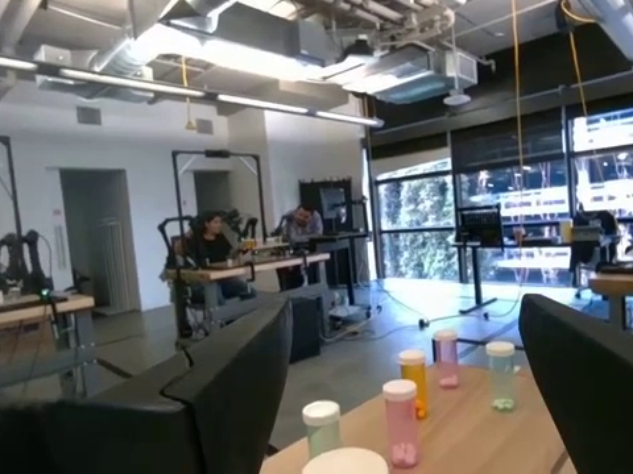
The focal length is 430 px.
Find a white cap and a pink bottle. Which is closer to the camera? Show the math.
White cap: at (322, 412), depth ≈ 30.2 cm
Pink bottle: at (445, 337), depth ≈ 47.9 cm
Depths: 30.2 < 47.9
Answer: white cap
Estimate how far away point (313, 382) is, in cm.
293.7
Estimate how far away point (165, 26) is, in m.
2.88
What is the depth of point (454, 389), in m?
0.47
